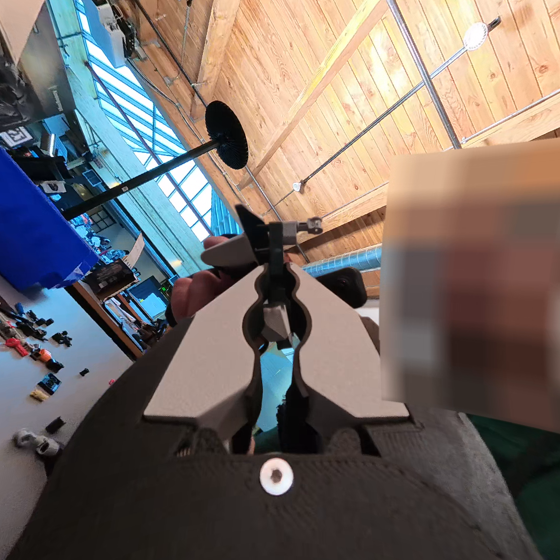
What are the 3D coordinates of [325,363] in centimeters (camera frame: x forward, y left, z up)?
(7.6, -1.3, -2.5)

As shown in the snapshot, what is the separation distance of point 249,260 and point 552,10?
2.572 meters

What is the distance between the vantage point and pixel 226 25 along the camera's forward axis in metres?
3.126

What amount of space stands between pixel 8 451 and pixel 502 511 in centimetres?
23.9

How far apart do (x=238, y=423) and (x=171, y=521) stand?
31 millimetres

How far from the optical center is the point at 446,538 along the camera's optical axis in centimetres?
4.0

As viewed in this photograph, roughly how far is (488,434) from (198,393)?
335mm

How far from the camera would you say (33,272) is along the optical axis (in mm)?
367

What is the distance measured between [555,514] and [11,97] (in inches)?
34.00

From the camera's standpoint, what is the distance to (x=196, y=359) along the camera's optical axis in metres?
0.076

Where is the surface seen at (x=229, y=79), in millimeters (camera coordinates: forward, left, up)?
(3699, 676, 2668)

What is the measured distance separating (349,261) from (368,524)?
9.780 ft

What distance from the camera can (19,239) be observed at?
1.177 ft

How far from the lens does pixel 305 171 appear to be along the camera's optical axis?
368.5 centimetres

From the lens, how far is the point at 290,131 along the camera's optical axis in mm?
3452

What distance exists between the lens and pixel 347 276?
27.9 centimetres

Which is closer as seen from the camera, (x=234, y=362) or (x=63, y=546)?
(x=63, y=546)

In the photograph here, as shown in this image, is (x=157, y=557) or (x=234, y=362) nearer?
(x=157, y=557)

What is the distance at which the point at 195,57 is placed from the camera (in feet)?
12.900

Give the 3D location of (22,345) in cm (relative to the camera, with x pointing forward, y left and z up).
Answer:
(25.3, 25.0, -6.5)
